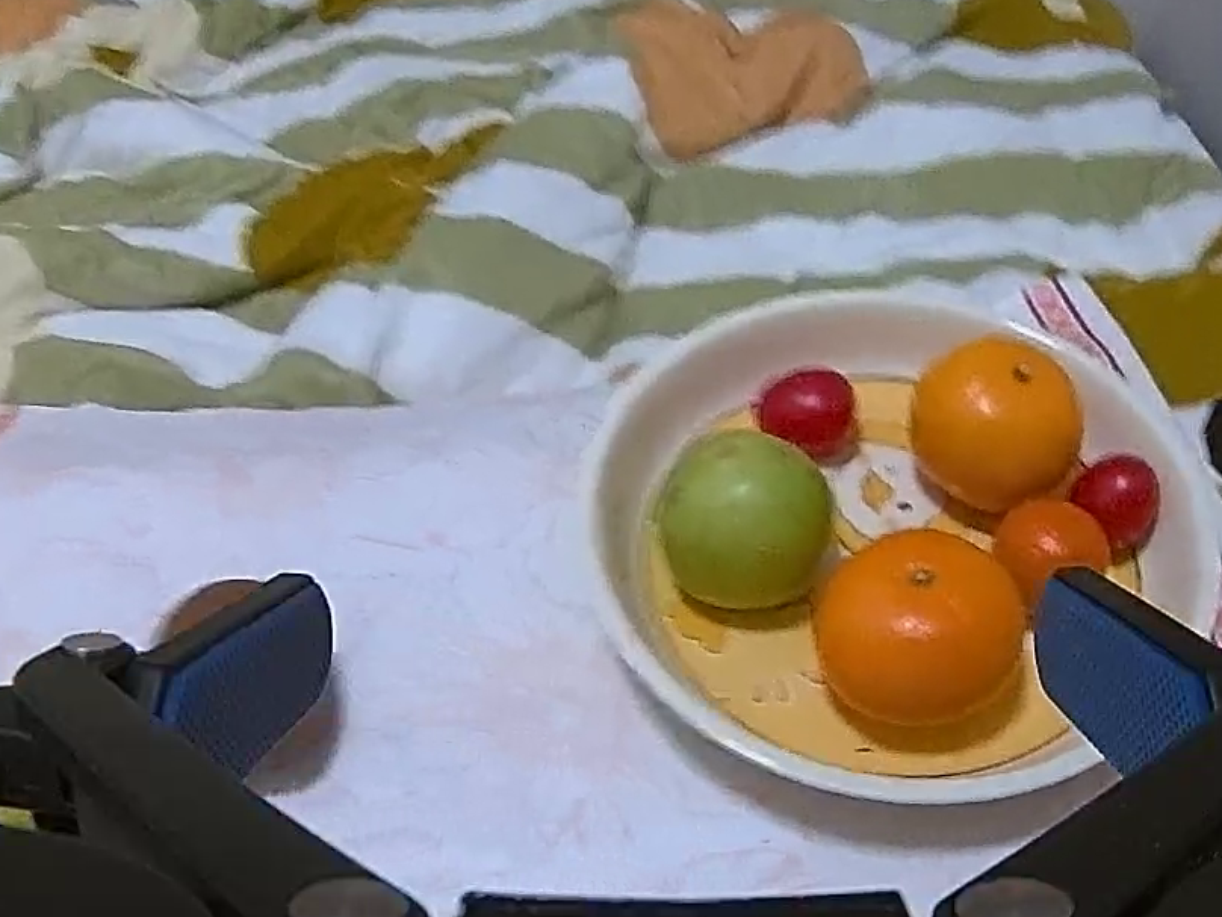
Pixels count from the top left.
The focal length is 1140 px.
the small green apple camera range = 31.7 cm.
the striped quilt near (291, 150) z-depth = 87.1 cm.
breadth of the small green apple = 5.1 cm.
